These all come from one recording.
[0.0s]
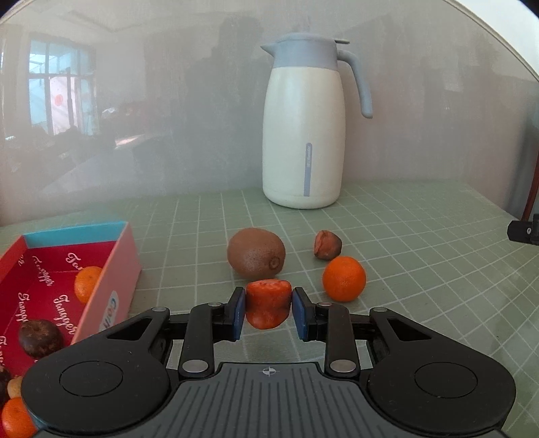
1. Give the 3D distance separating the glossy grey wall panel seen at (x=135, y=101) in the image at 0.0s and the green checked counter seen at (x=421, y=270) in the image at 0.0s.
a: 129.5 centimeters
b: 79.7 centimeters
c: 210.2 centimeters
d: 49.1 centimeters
d
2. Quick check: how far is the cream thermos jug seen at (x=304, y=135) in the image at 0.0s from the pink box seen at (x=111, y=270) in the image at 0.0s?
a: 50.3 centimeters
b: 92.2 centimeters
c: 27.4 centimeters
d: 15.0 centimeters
c
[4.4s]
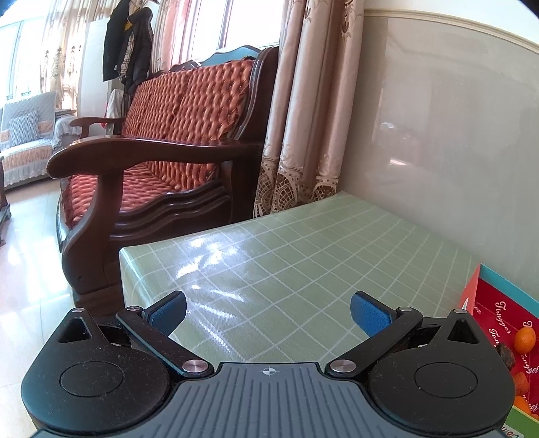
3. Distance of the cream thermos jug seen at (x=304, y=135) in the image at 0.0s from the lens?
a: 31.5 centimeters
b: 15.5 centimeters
a
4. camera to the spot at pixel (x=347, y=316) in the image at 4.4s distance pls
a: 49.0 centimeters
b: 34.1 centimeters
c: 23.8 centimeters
c
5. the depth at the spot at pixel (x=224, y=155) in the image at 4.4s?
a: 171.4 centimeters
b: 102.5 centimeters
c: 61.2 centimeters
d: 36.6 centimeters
c
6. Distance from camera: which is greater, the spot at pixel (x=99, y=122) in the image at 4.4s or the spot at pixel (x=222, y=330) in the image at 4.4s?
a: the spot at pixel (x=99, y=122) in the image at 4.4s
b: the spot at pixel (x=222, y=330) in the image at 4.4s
a
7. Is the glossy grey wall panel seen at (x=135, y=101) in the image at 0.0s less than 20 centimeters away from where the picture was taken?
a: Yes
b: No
b
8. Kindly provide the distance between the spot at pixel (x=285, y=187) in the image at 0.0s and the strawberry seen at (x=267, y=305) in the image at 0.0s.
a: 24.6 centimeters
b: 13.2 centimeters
a
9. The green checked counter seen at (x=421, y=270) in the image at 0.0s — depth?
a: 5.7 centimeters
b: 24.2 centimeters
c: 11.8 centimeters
b
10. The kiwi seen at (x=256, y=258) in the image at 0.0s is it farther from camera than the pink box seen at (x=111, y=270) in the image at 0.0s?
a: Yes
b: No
a
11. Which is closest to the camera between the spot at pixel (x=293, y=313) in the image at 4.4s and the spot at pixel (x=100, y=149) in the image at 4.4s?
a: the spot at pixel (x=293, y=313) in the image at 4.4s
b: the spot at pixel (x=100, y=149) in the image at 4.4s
a
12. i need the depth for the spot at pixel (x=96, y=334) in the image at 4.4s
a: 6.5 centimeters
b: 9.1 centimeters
a
